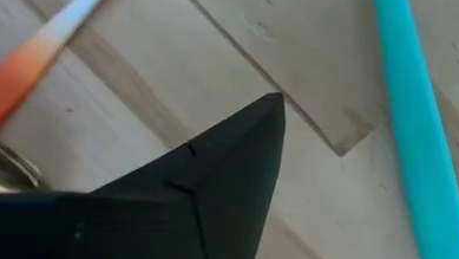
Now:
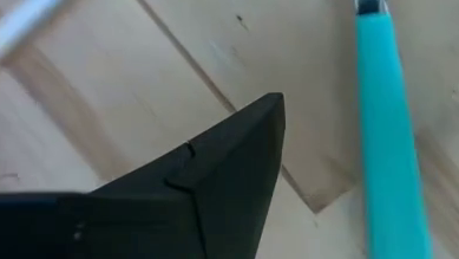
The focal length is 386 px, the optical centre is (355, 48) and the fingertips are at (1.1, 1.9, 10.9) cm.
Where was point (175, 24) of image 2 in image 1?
[209, 3]
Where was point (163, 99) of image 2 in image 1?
[206, 70]
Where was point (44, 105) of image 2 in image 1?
[105, 81]
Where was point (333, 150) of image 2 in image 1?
[353, 103]
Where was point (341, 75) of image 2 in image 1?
[359, 37]
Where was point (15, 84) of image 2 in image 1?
[80, 63]
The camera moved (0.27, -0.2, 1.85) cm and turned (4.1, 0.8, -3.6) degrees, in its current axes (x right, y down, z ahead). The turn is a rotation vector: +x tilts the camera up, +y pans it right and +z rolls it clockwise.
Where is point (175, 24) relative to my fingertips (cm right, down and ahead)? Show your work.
Same point in image 1: (209, 3)
Lens distortion: small
Without the rotation = (209, 3) rotated by (-4.1, -0.8, 3.6) degrees = (206, 21)
Disparity in x = 206 - 175 = 31 px
Pixels from centre = 206 - 355 = -149 px
Depth = (focal length * move right - pixels from centre * move ahead) / disparity = (386 * 0.27 - (-149) * 1.85) / 31 = (104.22 - (-275.65)) / 31 = 379.87 / 31 = 12.3 cm
Right of the camera = (x - centre x) * depth / focal length = (175 - 355) * 12.3 / 386 = -5.7 cm
Down from the camera = (y - centre y) * depth / focal length = (24 - 48) * 12.3 / 386 = -0.8 cm
Offset = (right, down, depth) - fingertips = (-5.7, -0.8, 12.3) - (1.1, 1.9, 10.9) = (-6.8, -2.7, 1.4) cm
Between the fingers? no
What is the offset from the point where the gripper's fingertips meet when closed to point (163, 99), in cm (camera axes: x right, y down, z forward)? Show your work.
Same point in image 1: (206, 70)
Lens distortion: small
Without the rotation = (206, 70) rotated by (-4.1, -0.8, 3.6) degrees = (197, 88)
Disparity in x = 197 - 163 = 34 px
Pixels from centre = 197 - 355 = -158 px
Depth = (focal length * move right - pixels from centre * move ahead) / disparity = (386 * 0.27 - (-158) * 1.85) / 34 = (104.22 - (-292.3)) / 34 = 396.52 / 34 = 11.7 cm
Right of the camera = (x - centre x) * depth / focal length = (163 - 355) * 11.7 / 386 = -5.8 cm
Down from the camera = (y - centre y) * depth / focal length = (99 - 48) * 11.7 / 386 = 1.5 cm
Offset = (right, down, depth) - fingertips = (-5.8, 1.5, 11.7) - (1.1, 1.9, 10.9) = (-6.9, -0.4, 0.8) cm
Between the fingers? no
